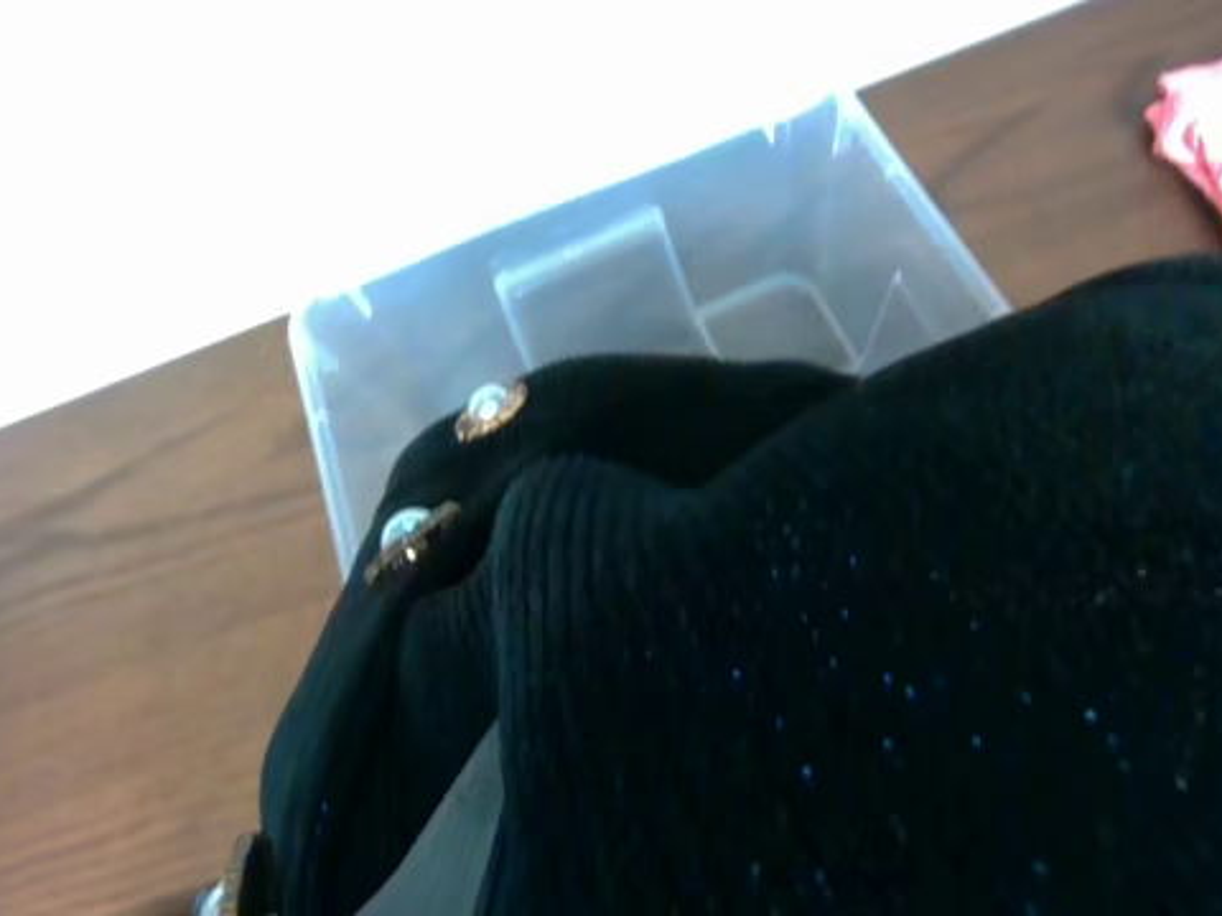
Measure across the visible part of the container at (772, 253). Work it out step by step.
True size ≈ 27.1 cm
Edges: (316, 446), (930, 203)
Size in the image = √((930 - 316)² + (446 - 203)²) = 660 px
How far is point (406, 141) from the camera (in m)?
0.468
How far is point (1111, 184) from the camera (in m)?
0.470
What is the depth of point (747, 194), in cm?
42.3
